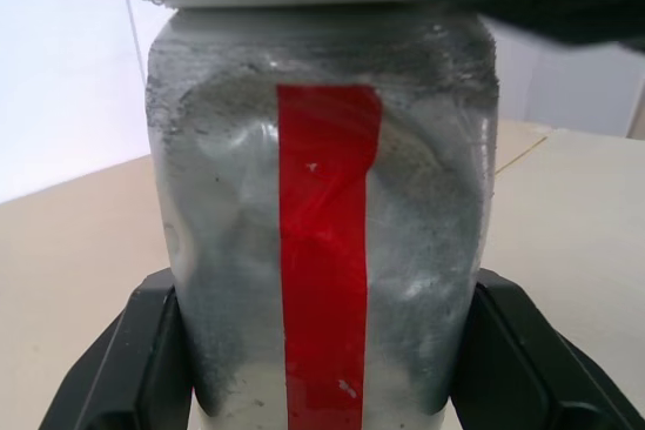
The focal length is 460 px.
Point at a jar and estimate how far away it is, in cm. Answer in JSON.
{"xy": [323, 273], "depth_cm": 6.2}
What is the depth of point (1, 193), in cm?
55.6
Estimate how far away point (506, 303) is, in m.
0.07
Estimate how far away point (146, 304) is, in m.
0.08
